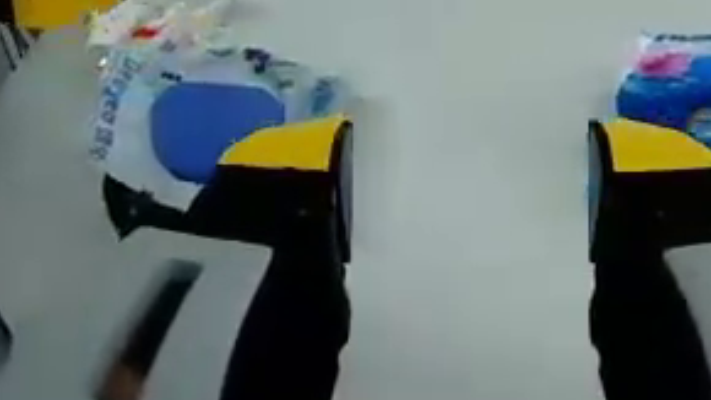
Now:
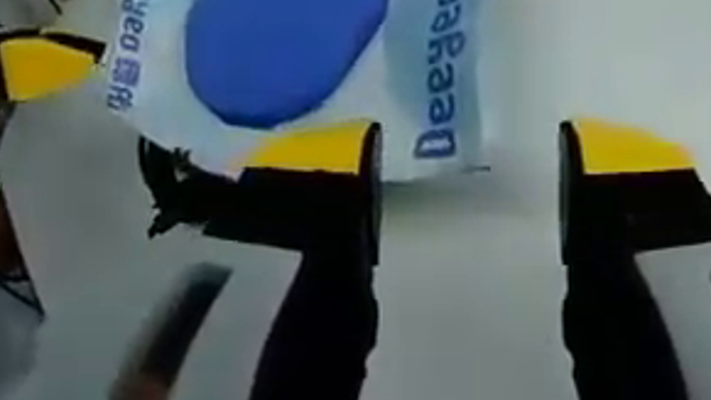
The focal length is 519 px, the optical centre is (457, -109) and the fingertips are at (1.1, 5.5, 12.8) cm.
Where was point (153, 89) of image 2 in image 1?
[124, 150]
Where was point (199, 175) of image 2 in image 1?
[155, 209]
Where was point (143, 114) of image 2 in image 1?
[115, 164]
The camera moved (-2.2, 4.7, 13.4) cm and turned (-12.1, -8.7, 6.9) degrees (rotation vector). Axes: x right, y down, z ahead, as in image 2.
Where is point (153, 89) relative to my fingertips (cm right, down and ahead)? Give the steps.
Match in image 1: (124, 150)
Lens distortion: too large to triangulate
Depth ≈ 20.7 cm
Right of the camera ≈ -14.9 cm
Down from the camera ≈ 9.7 cm
From the fingertips = (right, down, depth) − fingertips = (-14.9, 9.7, 20.7) − (1.1, 5.5, 12.8) = (-16.0, 4.2, 7.9) cm
Would closing now pinch that exact spot? no
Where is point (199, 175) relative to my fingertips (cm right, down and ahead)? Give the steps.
Match in image 1: (155, 209)
Lens distortion: too large to triangulate
Depth ≈ 19.3 cm
Right of the camera ≈ -12.1 cm
Down from the camera ≈ 13.3 cm
From the fingertips = (right, down, depth) − fingertips = (-12.1, 13.3, 19.3) − (1.1, 5.5, 12.8) = (-13.2, 7.8, 6.5) cm
Would closing now pinch that exact spot? no
